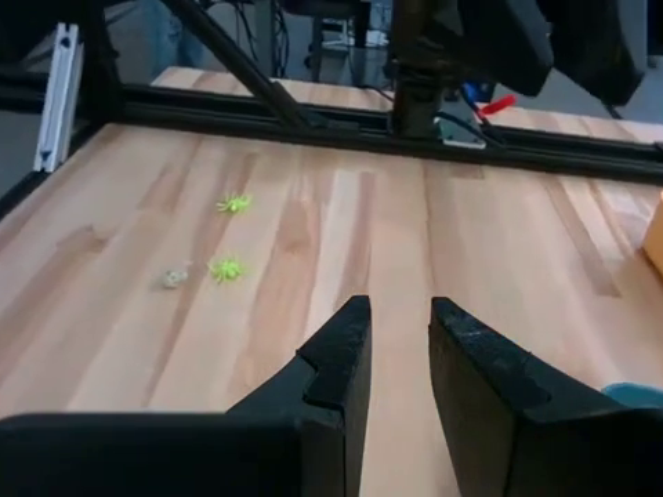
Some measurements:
Need depth of the point at column 2, row 279 from the camera. Measure in millimetres. Roughly is fine. Roughly 351 mm from the viewpoint.
Distance from camera to the point at column 314, row 61: does it exceed 1000 mm? Yes.
Estimate depth: the point at column 250, row 407. Measure in millimetres. Roughly is fine. 60 mm or so.
From this vantage point, how far off is the point at column 627, row 276, in millimetres? Roughly is fine. That's 389 mm.
distance camera the point at column 304, row 113
Measure in millimetres. Roughly is fine. Somewhere near 527 mm.
In the actual world, the point at column 627, row 276 is how far from the point at column 304, row 113, in millimetres? Roughly is fine. approx 379 mm
distance from camera to the point at column 542, row 203, in millimetres? Roughly is fine. Roughly 470 mm from the viewpoint.
